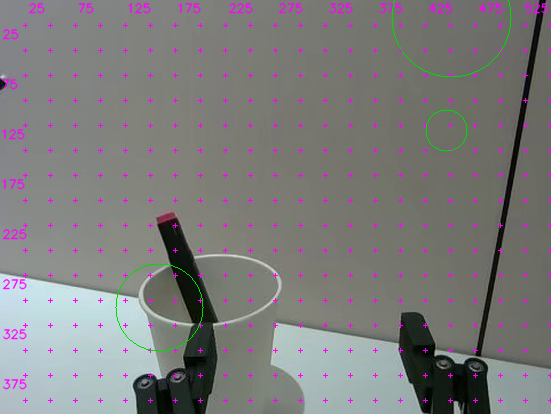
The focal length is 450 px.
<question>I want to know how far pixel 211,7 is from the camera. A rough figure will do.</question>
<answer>That's 35cm.</answer>
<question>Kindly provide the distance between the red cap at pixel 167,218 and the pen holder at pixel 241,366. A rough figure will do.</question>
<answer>Around 11cm.</answer>
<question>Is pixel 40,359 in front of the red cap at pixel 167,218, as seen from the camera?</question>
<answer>No</answer>
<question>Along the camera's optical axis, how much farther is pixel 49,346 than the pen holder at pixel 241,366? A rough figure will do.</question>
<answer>15cm, approximately.</answer>
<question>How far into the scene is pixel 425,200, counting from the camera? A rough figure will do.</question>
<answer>The depth is 35cm.</answer>
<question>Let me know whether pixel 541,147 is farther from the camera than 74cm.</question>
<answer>No</answer>
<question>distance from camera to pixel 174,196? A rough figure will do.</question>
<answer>The camera is 43cm from pixel 174,196.</answer>
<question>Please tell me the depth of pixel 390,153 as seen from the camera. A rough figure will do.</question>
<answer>35cm.</answer>
